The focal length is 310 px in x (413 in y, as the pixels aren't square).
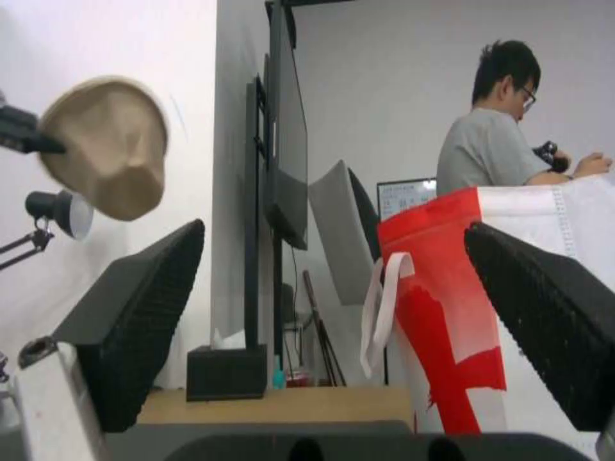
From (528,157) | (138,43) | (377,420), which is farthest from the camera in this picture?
(138,43)

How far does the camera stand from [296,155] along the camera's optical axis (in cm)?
134.8

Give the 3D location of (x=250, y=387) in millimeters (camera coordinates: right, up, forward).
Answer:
(-154, -303, 806)

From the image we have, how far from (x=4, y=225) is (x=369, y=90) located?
2815 mm

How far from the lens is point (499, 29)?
2.937 m

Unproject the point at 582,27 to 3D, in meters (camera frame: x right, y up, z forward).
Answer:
(2.476, 1.402, 2.820)

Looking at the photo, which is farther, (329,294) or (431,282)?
(329,294)

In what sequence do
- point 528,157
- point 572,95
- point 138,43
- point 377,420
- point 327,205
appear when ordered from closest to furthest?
point 377,420 < point 528,157 < point 138,43 < point 327,205 < point 572,95

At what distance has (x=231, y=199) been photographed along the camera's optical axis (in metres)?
1.146

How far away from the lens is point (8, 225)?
1.043 meters

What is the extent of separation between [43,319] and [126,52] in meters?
0.725

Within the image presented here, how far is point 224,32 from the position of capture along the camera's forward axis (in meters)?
1.134

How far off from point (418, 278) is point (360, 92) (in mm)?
2998

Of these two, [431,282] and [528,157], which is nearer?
[431,282]

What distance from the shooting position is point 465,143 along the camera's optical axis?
1081 mm

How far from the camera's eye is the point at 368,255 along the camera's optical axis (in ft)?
5.935

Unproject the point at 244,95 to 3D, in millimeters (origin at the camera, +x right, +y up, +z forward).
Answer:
(-280, 438, 1322)

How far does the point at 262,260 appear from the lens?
4.634ft

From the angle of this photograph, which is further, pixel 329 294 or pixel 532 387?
pixel 329 294

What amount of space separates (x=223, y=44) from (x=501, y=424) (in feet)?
3.818

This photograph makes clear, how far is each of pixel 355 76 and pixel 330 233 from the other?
1.651 m

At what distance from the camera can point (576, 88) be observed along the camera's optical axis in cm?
275.7

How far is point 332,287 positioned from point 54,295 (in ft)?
7.572
